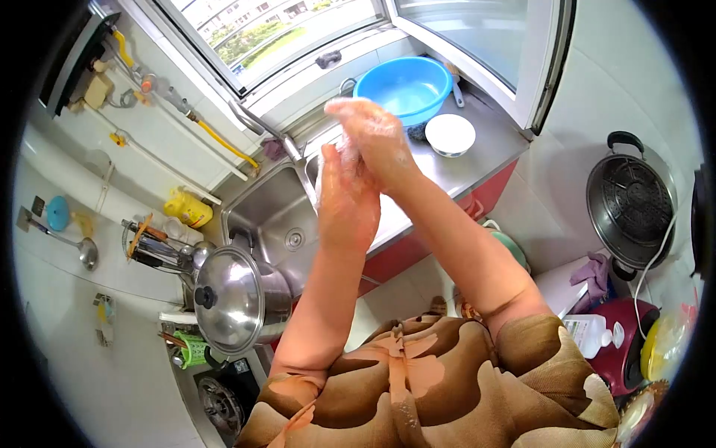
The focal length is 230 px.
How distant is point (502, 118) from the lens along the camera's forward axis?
0.636 metres

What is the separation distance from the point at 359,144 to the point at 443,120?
1.543 feet

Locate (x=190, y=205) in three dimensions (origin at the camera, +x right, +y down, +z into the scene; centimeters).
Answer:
(-70.9, -6.8, 74.9)

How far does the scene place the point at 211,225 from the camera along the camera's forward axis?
33.26 inches

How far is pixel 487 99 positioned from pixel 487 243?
0.709m

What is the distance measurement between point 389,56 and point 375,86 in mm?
182

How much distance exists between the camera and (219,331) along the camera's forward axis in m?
0.442

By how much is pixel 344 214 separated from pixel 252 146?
78.8 cm

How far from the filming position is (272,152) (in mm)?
809

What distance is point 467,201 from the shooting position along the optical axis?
119.0 cm

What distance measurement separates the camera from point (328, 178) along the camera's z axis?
220 mm

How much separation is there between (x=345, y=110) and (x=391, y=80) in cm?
62.9

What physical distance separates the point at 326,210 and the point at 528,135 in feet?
2.361

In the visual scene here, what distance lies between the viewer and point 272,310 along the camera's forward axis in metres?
0.491

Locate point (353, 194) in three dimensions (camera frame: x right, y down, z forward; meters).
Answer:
(-0.012, -0.032, 0.264)

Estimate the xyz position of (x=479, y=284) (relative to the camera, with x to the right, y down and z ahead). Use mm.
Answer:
(132, 71, 232)

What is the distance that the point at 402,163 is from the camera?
230 mm

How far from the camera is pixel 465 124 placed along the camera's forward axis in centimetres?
56.3
